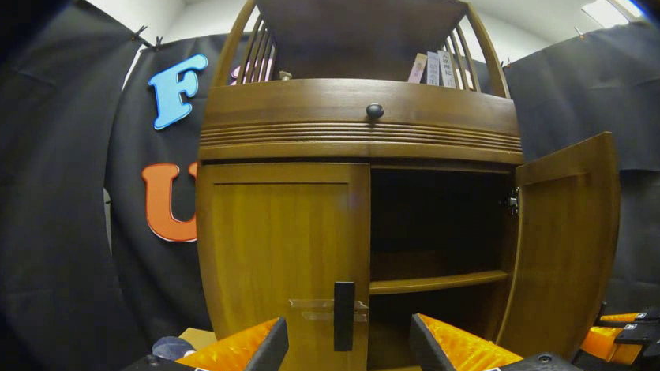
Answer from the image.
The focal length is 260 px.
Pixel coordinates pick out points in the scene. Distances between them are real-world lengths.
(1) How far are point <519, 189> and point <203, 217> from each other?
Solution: approx 53 centimeters
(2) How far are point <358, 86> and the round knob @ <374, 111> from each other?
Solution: approx 6 centimeters
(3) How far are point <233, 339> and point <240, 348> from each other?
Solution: approx 1 centimeter
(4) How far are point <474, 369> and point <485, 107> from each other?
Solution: approx 44 centimeters
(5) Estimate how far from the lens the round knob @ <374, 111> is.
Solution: Around 35 centimeters.
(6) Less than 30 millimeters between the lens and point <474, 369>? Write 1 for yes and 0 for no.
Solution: 0
